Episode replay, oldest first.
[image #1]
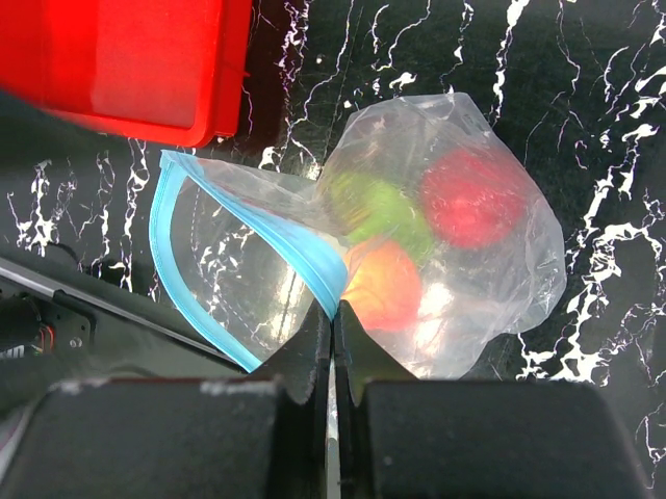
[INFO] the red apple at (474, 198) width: 8.3 centimeters
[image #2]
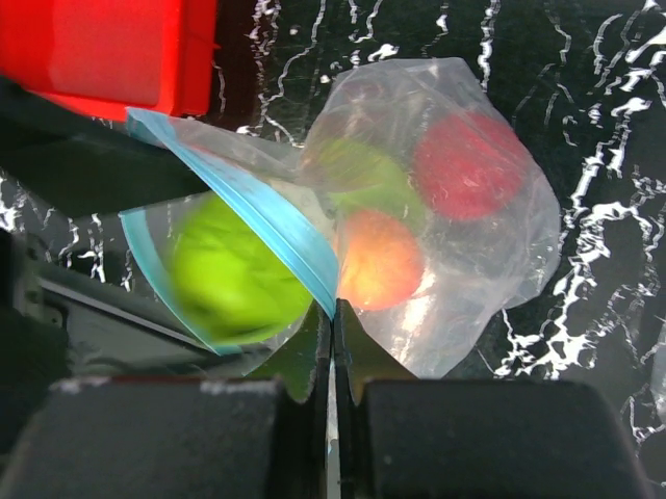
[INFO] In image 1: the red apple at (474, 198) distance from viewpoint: 33.5 centimeters
